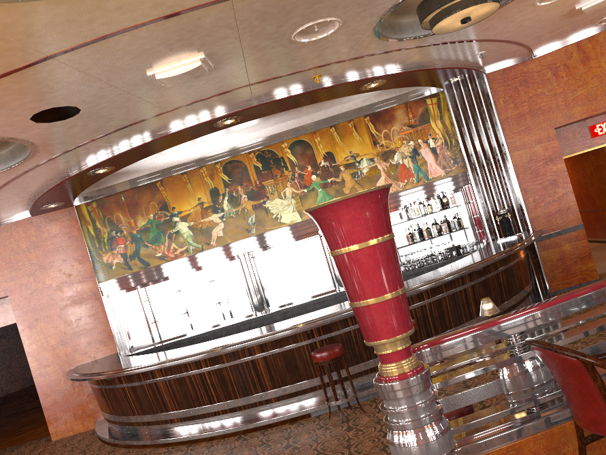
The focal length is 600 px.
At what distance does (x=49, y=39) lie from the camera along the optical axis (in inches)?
154

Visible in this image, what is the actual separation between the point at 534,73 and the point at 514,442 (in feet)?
25.4

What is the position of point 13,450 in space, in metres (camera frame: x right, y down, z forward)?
(-4.75, 3.66, 9.85)

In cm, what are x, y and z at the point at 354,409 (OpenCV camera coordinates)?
(56, 197, 651)

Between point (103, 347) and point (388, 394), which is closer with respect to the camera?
point (388, 394)

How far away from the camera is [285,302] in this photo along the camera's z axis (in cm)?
997

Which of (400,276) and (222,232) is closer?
(400,276)

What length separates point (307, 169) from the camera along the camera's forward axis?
9.75 metres

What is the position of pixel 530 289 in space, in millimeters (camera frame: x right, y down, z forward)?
(3281, 887, 8636)

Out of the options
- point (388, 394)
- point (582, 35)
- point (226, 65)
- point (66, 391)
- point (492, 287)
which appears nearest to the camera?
point (388, 394)

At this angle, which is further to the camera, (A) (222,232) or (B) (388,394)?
(A) (222,232)

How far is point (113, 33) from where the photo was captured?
4083 mm

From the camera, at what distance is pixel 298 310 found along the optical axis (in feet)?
31.2

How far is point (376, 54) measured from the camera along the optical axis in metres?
6.53

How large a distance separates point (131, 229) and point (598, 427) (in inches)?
336

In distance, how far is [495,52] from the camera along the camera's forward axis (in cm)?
823

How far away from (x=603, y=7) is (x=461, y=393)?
619cm

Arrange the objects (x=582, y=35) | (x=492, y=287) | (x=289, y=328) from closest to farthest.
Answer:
(x=289, y=328) < (x=492, y=287) < (x=582, y=35)

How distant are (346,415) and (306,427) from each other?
17.6 inches

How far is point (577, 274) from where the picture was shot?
9.21 m

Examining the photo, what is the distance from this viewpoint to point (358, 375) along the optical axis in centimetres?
686

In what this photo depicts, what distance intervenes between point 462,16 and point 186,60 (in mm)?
2517

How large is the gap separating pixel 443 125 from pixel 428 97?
509mm
